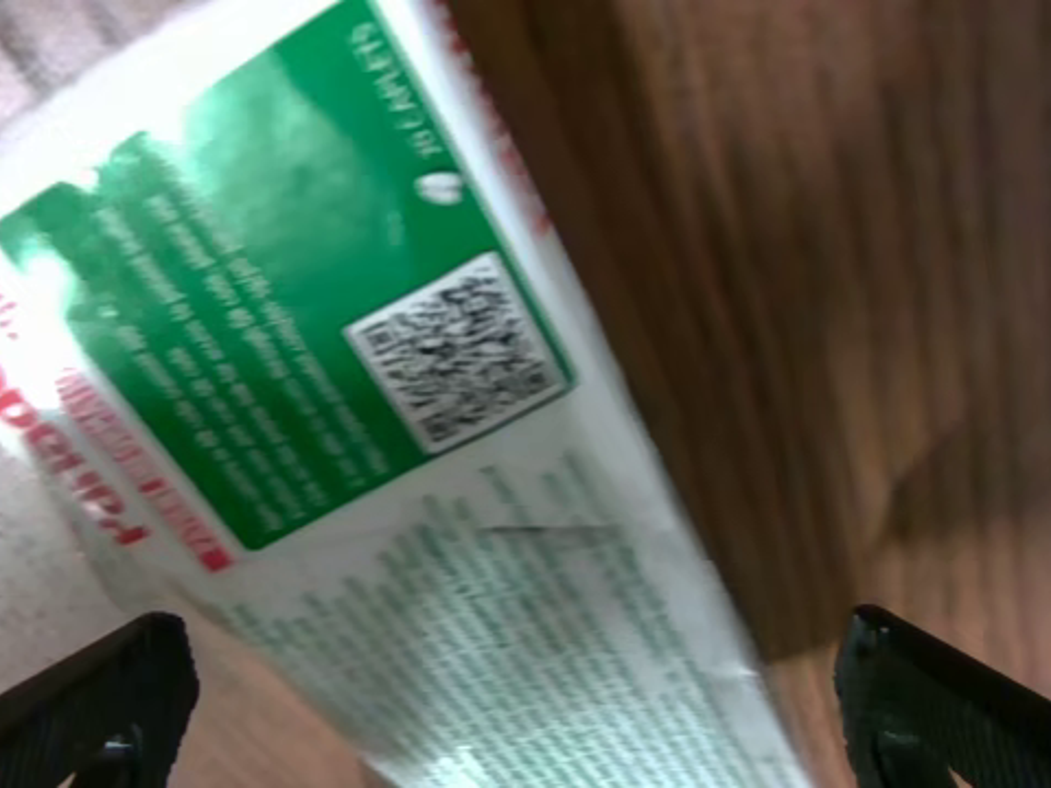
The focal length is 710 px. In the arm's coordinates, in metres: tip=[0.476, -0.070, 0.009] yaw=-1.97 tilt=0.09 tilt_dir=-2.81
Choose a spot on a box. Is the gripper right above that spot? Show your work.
Box: at (296, 329)
Spot straight below the gripper: (491, 646)
Gap right in the image ~ -0.017 m
Gap up in the image ~ 0.051 m
Image right, in the arm's axes = (cos(yaw), sin(yaw)) = (cos(-1.97), sin(-1.97)) = (-0.389, -0.921)
Image up, in the arm's axes = (-sin(yaw), cos(yaw)) = (0.921, -0.389)
Move = gap right * image right + gap up * image up = -0.017 * (-0.389, -0.921) + 0.051 * (0.921, -0.389) = (0.054, -0.004) m
Target = tip + move = (0.476, -0.070) + (0.054, -0.004) = (0.530, -0.074) m
Distance to move = sqrt(0.054**2 + (-0.004)**2) = 0.054 m
Lined up (within 0.02 m)? 0.054 >= 0.02, so no
